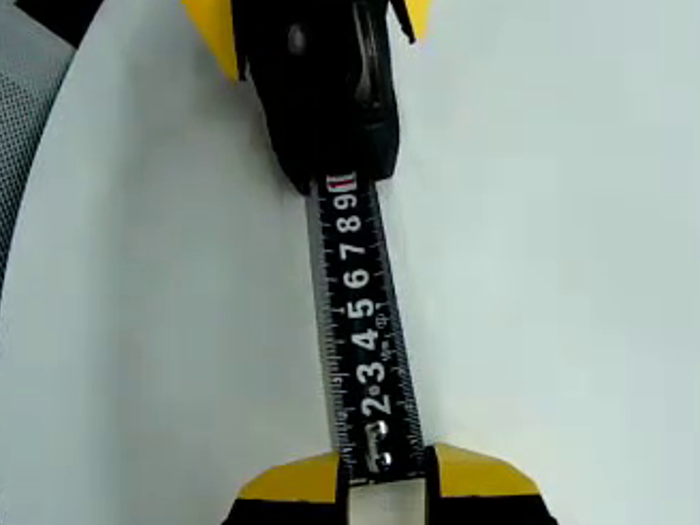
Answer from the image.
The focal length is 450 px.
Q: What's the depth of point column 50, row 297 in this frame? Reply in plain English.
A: Point column 50, row 297 sits about 17.3 cm away.
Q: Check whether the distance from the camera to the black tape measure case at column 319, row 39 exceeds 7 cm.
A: yes
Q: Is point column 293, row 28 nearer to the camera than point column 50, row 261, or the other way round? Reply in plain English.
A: Point column 293, row 28, by the look of it.
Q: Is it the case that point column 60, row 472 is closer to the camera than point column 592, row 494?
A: no
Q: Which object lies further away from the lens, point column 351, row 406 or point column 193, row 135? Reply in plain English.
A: I think point column 193, row 135.
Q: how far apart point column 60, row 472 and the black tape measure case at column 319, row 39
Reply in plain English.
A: Roughly 18.6 cm in a straight line.
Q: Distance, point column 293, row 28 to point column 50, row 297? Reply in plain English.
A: About 15.7 cm, straight-line.
